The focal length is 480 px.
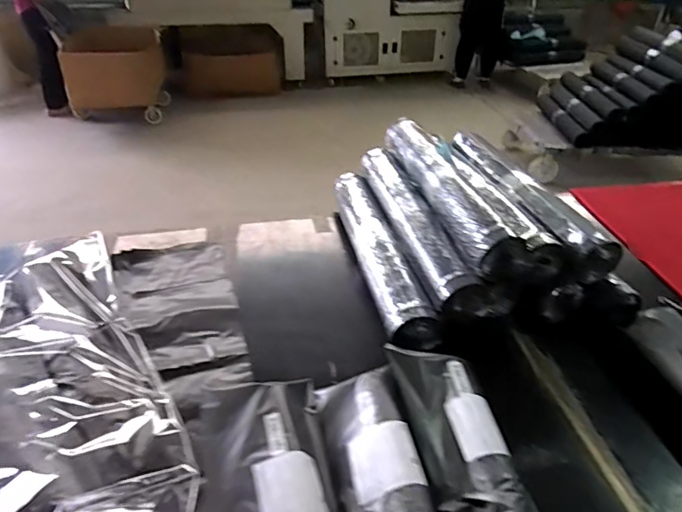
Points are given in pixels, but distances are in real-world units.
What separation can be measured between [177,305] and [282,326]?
222mm

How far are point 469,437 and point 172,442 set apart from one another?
1.343 feet

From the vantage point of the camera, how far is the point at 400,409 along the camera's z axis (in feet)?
2.388

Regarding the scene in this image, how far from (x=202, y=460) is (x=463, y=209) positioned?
624 mm

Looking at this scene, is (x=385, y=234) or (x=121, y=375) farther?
(x=385, y=234)

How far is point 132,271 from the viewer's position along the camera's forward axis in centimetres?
106.9

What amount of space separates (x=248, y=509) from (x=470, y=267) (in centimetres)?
53.8

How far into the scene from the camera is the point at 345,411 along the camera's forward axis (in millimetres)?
748

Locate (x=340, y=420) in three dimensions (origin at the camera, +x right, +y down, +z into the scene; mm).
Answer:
(0, 252, 741)

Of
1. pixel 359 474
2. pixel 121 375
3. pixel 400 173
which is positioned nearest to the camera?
pixel 359 474

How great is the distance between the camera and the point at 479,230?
0.886 m

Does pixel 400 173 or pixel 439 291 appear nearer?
pixel 439 291

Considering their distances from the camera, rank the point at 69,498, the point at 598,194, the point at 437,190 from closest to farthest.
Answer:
the point at 69,498
the point at 437,190
the point at 598,194

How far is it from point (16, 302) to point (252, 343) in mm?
415

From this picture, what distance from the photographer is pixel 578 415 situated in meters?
0.794

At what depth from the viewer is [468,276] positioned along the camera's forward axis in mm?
876

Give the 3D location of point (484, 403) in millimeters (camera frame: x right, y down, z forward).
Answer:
(218, 225, 735)

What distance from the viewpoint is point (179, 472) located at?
609mm

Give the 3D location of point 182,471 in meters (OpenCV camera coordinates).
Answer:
(-0.201, 0.272, 0.610)

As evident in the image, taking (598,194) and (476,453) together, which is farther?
(598,194)

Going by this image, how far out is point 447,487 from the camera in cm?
64.2

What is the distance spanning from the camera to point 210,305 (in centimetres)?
95.9

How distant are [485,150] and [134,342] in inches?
35.04
